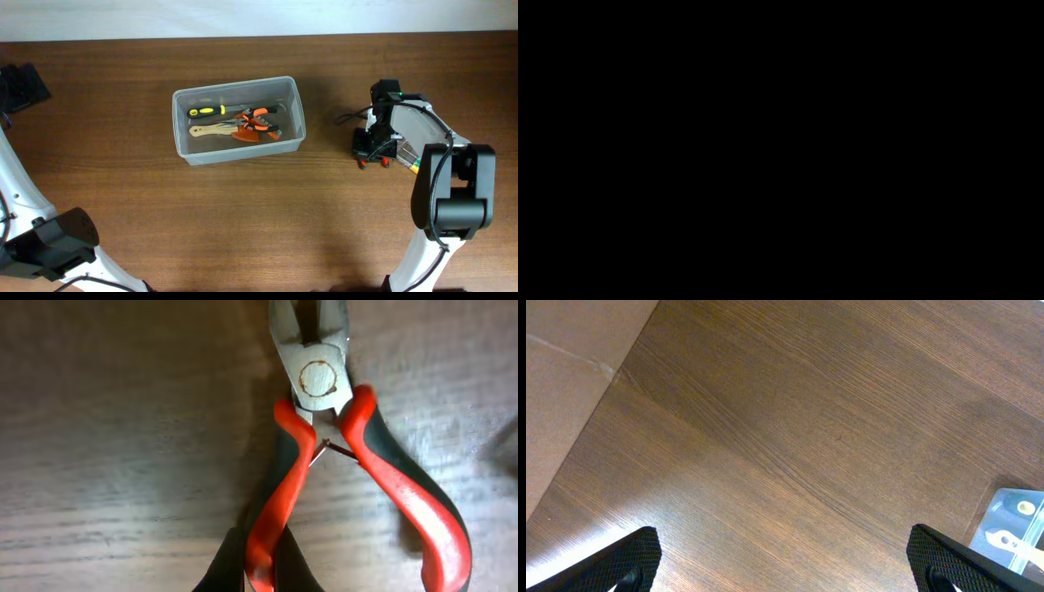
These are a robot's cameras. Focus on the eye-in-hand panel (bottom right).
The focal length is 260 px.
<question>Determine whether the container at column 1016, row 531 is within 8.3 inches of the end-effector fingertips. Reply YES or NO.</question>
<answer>NO</answer>
